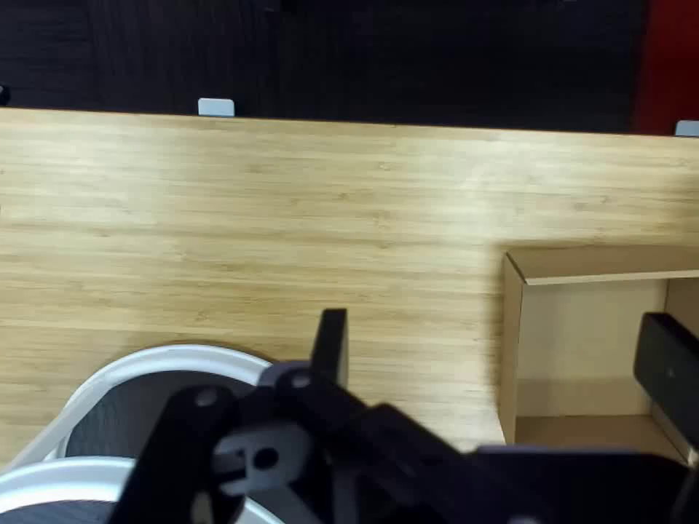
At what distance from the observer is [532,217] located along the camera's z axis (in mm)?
446

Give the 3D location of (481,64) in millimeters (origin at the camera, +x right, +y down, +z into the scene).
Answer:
(283, -424, 1126)

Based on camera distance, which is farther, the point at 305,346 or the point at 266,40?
the point at 266,40

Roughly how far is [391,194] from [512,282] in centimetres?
12.5

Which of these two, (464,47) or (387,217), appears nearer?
(387,217)

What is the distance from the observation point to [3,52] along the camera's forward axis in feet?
4.088

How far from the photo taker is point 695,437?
0.406ft

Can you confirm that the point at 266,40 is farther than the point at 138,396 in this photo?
Yes

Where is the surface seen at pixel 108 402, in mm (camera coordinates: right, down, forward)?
(-220, 129, 512)

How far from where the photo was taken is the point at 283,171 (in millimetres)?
454

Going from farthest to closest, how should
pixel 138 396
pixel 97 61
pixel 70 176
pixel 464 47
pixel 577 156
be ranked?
pixel 97 61
pixel 464 47
pixel 138 396
pixel 70 176
pixel 577 156

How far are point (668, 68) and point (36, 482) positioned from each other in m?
1.259

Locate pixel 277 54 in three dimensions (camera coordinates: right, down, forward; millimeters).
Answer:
(-154, -447, 1173)

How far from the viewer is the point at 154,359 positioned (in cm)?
49.0

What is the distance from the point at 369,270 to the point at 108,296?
0.777ft

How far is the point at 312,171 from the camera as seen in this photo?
1.482ft

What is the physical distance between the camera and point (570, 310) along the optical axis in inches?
18.40

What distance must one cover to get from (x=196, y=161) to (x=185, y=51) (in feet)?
2.810

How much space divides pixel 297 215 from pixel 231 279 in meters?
0.085

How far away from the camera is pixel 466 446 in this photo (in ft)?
1.711

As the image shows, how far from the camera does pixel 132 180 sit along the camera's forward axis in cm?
46.8

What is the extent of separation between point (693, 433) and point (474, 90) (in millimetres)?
1116

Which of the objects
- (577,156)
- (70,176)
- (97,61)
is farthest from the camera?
(97,61)
